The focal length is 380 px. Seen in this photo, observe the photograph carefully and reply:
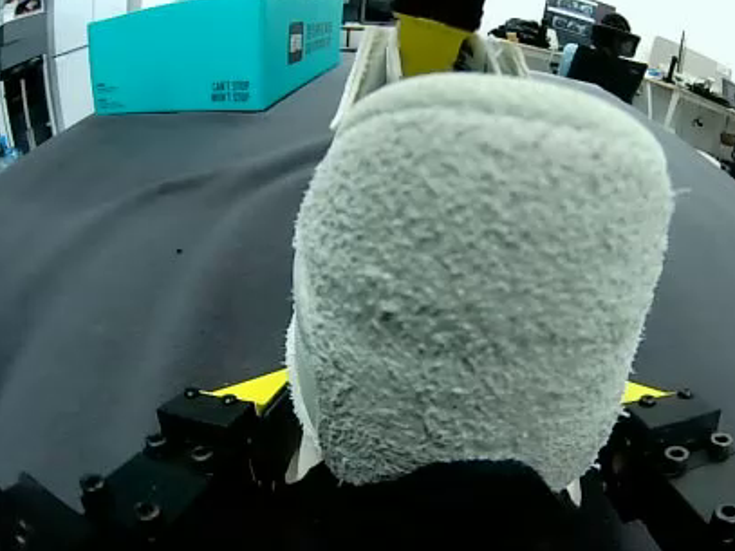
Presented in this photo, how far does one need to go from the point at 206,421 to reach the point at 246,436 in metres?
0.01

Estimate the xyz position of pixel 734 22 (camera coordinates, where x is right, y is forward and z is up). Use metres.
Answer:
(3.400, 1.701, 2.369)

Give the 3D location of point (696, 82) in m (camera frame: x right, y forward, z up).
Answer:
(2.663, 1.960, 1.560)

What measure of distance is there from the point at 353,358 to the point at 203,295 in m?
0.14

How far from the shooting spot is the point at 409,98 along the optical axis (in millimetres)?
46

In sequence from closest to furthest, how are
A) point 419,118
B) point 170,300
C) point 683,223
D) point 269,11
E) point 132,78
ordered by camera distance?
point 419,118, point 170,300, point 683,223, point 269,11, point 132,78

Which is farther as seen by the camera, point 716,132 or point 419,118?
point 716,132

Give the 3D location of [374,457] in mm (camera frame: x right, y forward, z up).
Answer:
(0, 64, -33)

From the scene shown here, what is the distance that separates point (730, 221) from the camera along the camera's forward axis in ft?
0.82

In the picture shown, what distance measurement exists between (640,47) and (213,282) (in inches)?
143.59

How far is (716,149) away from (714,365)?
368.1 centimetres

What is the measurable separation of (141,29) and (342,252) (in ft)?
1.63

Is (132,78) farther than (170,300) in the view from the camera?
Yes

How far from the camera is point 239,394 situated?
90 mm

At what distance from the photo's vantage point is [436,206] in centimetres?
4.8

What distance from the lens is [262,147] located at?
12.27 inches

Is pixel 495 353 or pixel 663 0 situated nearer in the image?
pixel 495 353

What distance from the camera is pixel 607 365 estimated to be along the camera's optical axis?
5.2 centimetres

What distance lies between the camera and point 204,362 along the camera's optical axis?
5.69 inches

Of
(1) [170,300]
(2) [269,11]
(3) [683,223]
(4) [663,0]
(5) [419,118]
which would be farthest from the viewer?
(4) [663,0]

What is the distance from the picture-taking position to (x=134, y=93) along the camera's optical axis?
1.296 ft

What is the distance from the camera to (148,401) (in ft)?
0.42

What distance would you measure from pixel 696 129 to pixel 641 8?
3.862 ft
